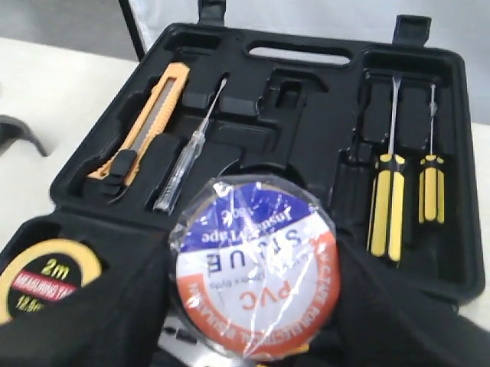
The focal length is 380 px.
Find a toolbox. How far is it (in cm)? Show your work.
Position in the image: (307, 122)
Edges: (62, 167), (472, 146)
Size in pixels = √((472 − 62)² + (167 − 146)²) = 411 px
Real size ≈ 29.9 cm
Distance = focal length × real size ÷ size in pixels = 380 × 29.9 ÷ 411 = 27.6 cm
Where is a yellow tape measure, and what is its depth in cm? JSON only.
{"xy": [53, 267], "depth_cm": 22.1}
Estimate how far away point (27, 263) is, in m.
0.224
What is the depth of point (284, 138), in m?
0.295
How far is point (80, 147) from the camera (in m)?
0.293
